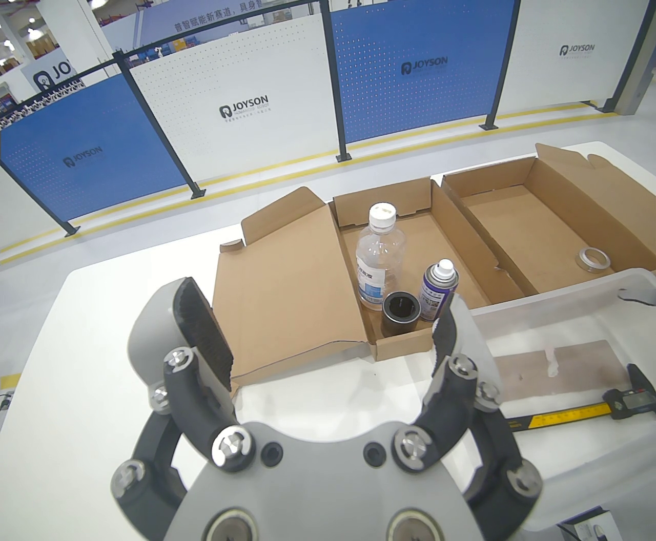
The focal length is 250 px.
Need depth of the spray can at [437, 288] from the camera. Maybe 31.4 centimetres.
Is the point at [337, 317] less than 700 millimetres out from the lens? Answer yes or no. yes
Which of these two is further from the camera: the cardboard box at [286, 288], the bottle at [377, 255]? The cardboard box, by depth.
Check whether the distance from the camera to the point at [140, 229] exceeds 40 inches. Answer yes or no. yes
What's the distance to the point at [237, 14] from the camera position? Its depth is about 153.3 centimetres.
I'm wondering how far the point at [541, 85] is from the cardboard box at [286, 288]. Looks like 319.5 centimetres.
